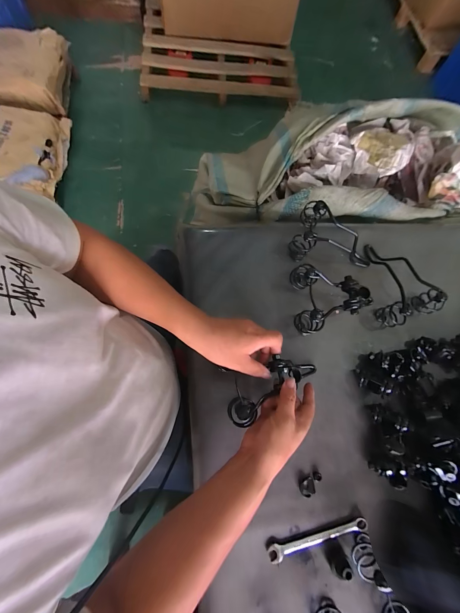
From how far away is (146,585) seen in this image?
26.1cm

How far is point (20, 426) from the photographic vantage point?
0.181 m

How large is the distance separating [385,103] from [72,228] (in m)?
0.738

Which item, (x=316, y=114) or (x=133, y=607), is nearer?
(x=133, y=607)

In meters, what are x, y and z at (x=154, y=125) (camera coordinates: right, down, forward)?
(-0.468, -1.126, 1.526)

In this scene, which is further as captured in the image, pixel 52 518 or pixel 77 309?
pixel 77 309

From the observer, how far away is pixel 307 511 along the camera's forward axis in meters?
0.397

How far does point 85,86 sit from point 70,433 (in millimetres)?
2048

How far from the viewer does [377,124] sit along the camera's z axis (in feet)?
2.172

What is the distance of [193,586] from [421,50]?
2928 millimetres

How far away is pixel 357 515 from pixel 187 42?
2.363 m

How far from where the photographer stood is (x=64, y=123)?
124.9cm

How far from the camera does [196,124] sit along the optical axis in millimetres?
1566

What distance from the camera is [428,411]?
1.362ft

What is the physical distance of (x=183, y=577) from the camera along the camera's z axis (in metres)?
0.261

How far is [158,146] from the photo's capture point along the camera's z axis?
150.4cm

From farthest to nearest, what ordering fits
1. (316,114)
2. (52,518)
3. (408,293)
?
(316,114) > (408,293) > (52,518)

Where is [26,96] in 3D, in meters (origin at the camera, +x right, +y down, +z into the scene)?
(-0.996, -1.027, 1.199)

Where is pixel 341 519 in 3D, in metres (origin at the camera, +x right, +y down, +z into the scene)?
(0.181, 0.346, 0.398)

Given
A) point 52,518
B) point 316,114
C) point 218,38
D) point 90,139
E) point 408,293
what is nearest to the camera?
point 52,518

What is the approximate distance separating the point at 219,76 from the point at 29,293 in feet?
6.433

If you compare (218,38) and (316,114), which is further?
(218,38)

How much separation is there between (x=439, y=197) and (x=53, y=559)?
2.885 ft
